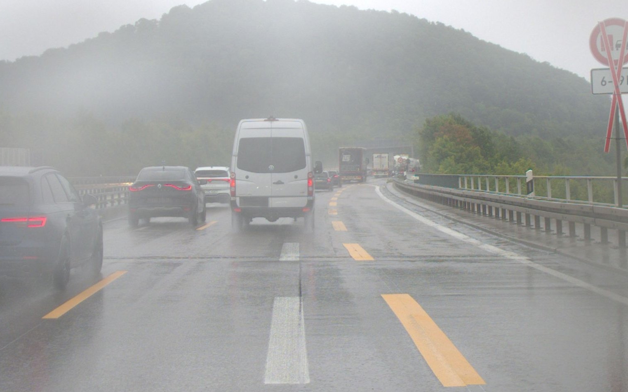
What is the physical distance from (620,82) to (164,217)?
16.7 metres

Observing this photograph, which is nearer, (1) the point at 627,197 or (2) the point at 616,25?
(2) the point at 616,25

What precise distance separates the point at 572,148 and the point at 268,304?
39.2ft

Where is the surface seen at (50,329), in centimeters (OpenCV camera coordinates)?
(-275, 138, 1471)

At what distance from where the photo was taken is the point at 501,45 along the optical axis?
2173 centimetres

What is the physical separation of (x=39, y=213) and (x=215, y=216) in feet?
56.4

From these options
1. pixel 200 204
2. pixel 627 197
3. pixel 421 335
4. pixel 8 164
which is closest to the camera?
pixel 421 335

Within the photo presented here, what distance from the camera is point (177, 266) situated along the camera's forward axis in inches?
1404

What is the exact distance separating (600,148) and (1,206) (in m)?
10.3

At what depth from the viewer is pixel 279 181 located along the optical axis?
32.1 m

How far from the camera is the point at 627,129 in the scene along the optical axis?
21508mm

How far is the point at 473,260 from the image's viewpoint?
21.9 meters

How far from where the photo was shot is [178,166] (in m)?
31.8

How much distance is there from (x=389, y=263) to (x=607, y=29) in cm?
486

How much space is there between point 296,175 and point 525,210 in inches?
431

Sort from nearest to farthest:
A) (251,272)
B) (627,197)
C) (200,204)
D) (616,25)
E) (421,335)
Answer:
(421,335) < (616,25) < (627,197) < (251,272) < (200,204)

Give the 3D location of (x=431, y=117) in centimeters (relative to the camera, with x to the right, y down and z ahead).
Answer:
(180, -121, 2181)

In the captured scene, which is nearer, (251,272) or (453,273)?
(453,273)

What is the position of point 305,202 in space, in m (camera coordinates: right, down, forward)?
(-0.19, 0.15, 32.07)

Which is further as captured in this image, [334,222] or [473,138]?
[334,222]

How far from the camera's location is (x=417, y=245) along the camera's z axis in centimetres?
2200

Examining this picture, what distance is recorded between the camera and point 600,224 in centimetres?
2156

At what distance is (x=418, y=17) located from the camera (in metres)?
21.9
